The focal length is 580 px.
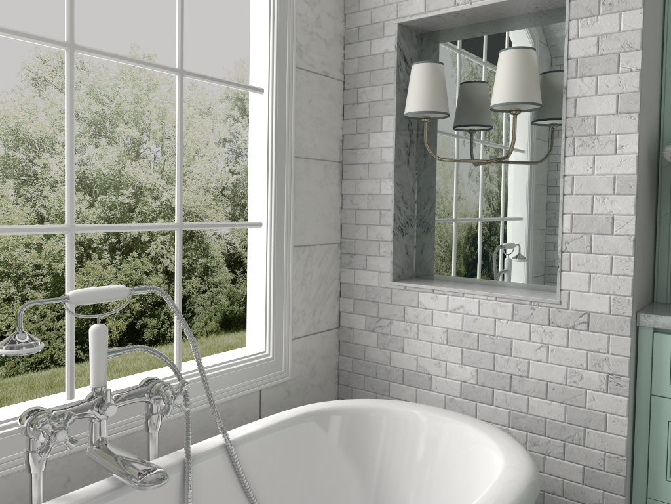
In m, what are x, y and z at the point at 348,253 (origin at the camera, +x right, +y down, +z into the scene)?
(0.06, 0.12, 2.62)

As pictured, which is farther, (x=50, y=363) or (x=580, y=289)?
(x=50, y=363)

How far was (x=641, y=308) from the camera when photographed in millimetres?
2042

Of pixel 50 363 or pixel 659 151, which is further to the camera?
pixel 50 363

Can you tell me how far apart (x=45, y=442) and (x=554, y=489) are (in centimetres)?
169

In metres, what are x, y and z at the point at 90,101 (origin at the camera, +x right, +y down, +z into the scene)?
(-2.97, -1.52, 7.02)

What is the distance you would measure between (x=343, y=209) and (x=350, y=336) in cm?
57

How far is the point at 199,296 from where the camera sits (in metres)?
8.45

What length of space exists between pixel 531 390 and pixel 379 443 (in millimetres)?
586

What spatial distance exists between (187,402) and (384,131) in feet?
4.55

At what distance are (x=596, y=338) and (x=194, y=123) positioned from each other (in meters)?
7.16

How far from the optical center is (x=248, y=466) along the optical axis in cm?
182

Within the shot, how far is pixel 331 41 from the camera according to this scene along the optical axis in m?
2.54

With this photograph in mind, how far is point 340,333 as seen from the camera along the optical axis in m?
2.66

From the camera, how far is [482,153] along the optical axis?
2.41 meters

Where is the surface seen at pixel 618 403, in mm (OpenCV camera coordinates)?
(945, 586, 1940)

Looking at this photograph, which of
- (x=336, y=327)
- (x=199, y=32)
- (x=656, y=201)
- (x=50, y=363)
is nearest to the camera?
(x=656, y=201)

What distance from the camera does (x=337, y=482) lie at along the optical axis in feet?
6.66

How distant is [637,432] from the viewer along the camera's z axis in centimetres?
198

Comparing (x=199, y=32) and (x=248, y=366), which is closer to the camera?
(x=248, y=366)

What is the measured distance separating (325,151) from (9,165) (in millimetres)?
5169

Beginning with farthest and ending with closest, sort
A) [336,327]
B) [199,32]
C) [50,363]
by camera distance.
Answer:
[199,32]
[50,363]
[336,327]

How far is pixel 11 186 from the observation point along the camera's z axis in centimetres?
634
